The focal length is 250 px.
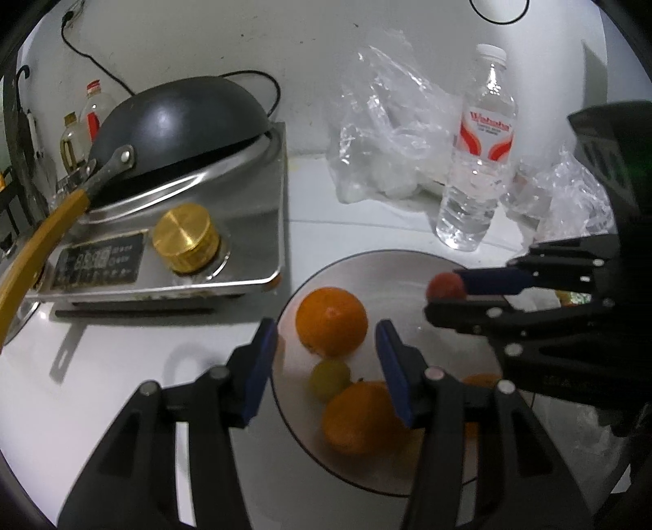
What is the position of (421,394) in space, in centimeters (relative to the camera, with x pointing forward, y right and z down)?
(6.9, 3.2, 4.3)

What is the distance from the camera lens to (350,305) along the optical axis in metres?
0.141

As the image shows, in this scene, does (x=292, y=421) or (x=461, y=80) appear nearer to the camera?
(x=292, y=421)

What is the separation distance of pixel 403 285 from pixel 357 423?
0.422ft

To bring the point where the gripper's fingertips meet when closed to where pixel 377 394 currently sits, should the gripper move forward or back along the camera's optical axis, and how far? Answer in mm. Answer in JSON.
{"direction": "back", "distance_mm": 30}

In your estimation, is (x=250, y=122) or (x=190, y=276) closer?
(x=190, y=276)

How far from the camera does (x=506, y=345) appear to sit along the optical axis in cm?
7.7

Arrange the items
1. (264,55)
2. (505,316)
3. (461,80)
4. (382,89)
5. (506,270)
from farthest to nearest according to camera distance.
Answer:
(461,80), (264,55), (382,89), (506,270), (505,316)

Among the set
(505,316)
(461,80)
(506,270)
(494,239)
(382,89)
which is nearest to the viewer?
(505,316)

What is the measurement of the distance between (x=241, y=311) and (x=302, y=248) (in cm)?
9.4

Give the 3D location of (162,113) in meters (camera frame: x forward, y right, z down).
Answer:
(0.196, -0.179, -0.166)

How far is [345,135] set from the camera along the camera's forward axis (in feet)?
0.903

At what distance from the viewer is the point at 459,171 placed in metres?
0.206

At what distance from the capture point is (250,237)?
15.3 centimetres

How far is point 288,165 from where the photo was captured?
452mm

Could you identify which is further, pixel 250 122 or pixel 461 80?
pixel 461 80

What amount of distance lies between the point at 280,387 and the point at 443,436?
0.093m

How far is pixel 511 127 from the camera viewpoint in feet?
0.512

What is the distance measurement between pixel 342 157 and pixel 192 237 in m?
0.221

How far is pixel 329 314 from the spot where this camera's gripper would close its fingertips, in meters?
0.009

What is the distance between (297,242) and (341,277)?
9.3cm

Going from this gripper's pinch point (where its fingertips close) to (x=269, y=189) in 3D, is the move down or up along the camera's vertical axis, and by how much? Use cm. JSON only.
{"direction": "up", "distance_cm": 9.3}

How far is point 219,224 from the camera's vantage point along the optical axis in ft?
0.516

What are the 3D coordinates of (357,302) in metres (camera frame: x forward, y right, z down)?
(0.146, 0.020, 0.023)

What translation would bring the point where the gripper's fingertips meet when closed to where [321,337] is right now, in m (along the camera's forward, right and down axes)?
(0.005, -0.001, 0.007)

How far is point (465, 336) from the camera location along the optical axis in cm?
16.7

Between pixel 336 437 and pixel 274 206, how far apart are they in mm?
146
